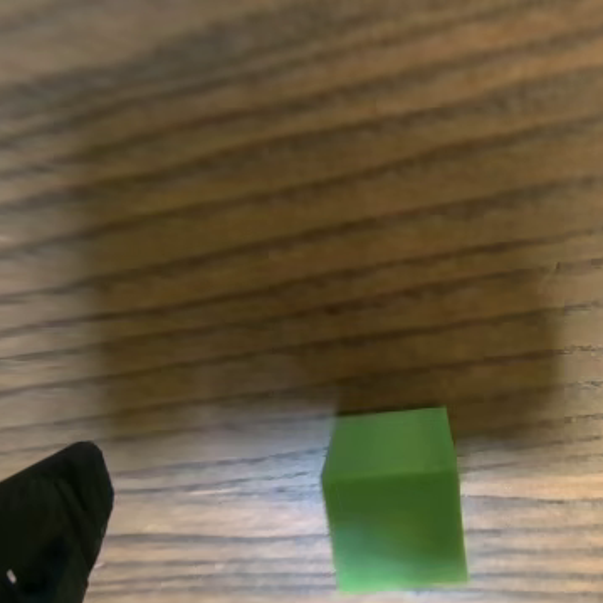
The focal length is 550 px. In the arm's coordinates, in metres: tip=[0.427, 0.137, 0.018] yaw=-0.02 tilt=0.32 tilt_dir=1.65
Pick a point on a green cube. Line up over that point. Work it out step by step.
Green cube: at (397, 501)
Spot straight below the gripper: (377, 456)
Error right in the picture ≈ 0.004 m
Error up in the picture ≈ -0.007 m
Picture right, in the arm's axes = (cos(yaw), sin(yaw)) = (cos(-0.02), sin(-0.02)) = (1.000, -0.020)
Picture up, in the arm's axes = (-sin(yaw), cos(yaw)) = (0.020, 1.000)
Move = error right × picture right + error up × picture up = 0.004 × (1.000, -0.020) + (-0.007) × (0.020, 1.000) = (0.004, -0.007) m
Target = tip + move = (0.427, 0.137) + (0.004, -0.007) = (0.431, 0.130) m
Distance to move = √(0.004² + (-0.007)²) = 0.008 m
Already lined up (within 0.02 m)? 0.008 < 0.02, so yes
